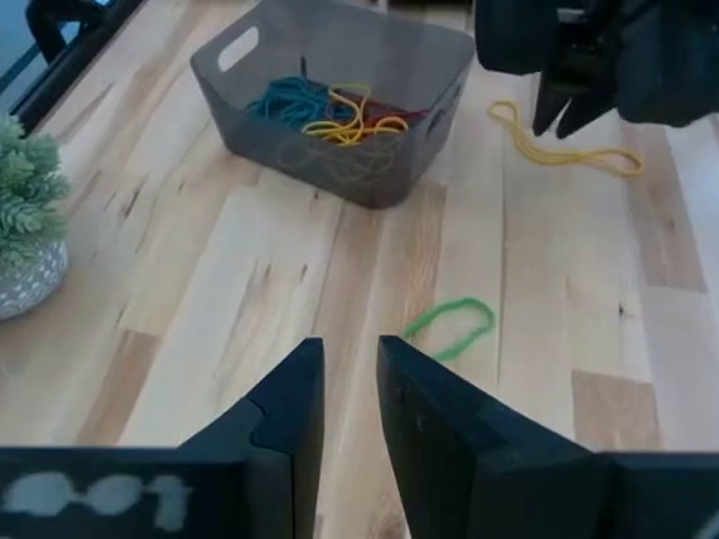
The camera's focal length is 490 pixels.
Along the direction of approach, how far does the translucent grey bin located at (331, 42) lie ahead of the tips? 39.8 centimeters.
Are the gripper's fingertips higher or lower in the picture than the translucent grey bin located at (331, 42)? Lower.
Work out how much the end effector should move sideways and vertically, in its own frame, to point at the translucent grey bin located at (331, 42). Right 0.8 centimeters and up 10.5 centimeters.
